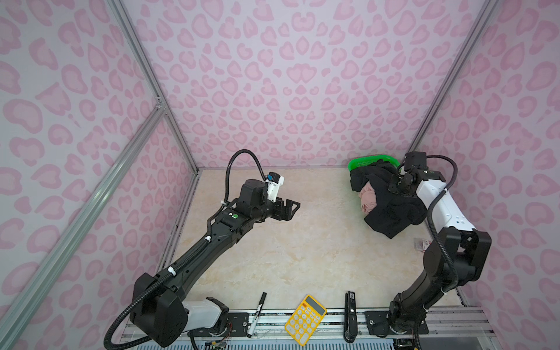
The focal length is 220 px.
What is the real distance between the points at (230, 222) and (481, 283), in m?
0.901
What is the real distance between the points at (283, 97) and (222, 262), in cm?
75.2
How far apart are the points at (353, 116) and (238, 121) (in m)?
0.548
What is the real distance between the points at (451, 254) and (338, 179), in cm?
74.4
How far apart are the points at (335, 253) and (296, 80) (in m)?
0.745
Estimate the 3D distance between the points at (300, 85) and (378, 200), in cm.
57.7
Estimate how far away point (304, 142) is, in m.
1.141
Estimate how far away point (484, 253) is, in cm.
46.0
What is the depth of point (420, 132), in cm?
106.4
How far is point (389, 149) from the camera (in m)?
1.177
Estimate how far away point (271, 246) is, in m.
0.941
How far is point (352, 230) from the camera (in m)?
0.982
